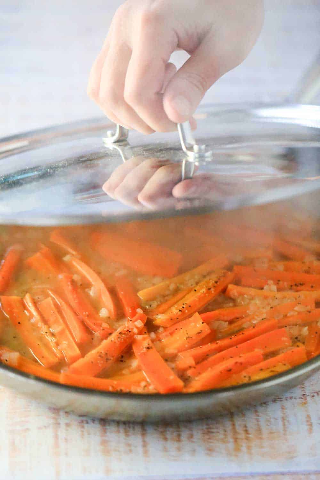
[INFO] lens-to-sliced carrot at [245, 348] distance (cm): 46
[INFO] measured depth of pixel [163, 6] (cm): 48
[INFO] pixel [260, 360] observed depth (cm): 46
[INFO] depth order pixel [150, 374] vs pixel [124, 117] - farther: pixel [124, 117]
